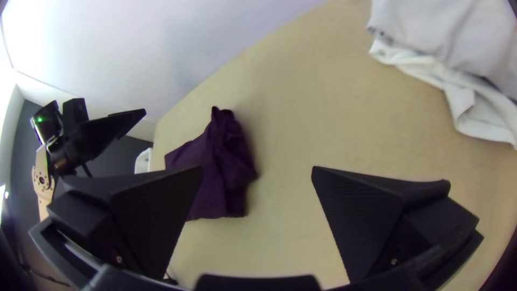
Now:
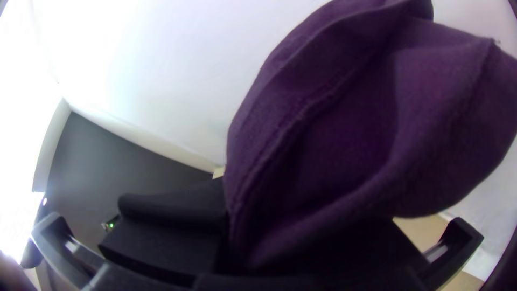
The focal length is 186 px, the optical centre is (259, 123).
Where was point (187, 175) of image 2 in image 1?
[136, 148]
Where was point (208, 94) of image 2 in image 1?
[141, 30]
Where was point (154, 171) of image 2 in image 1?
hidden
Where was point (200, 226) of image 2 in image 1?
on the gripper
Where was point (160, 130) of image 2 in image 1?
[102, 91]
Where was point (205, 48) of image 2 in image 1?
out of view
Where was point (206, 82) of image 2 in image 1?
[139, 16]
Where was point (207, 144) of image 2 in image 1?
[146, 98]
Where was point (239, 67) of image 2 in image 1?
out of view
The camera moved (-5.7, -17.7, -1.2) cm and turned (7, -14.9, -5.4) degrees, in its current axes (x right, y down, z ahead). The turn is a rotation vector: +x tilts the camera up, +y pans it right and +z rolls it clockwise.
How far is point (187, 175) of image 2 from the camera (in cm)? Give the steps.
Same point in image 1: (136, 148)
Lens distortion: too large to triangulate
Estimated depth ≈ 165.1 cm
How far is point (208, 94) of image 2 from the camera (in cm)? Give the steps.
Same point in image 1: (141, 30)
Lens distortion: too large to triangulate
Estimated depth ≈ 59.6 cm
